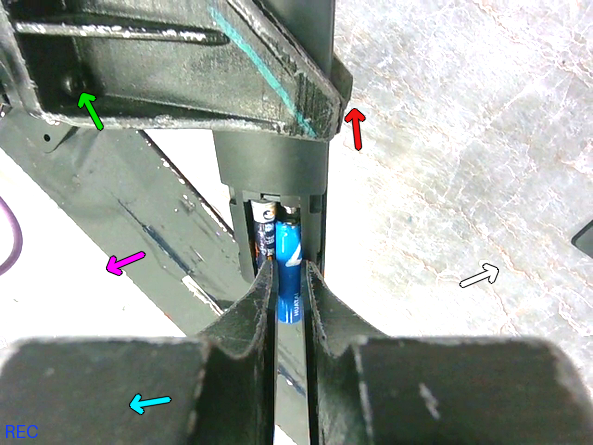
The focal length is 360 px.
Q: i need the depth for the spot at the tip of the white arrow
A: About 29.0 cm
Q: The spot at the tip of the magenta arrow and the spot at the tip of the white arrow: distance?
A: About 34.7 cm
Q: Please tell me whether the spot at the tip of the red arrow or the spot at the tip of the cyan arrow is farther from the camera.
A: The spot at the tip of the red arrow
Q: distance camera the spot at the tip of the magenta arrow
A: About 35.0 cm
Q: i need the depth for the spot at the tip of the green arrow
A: About 10.3 cm
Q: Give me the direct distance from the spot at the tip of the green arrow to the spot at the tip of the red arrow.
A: About 20.0 cm
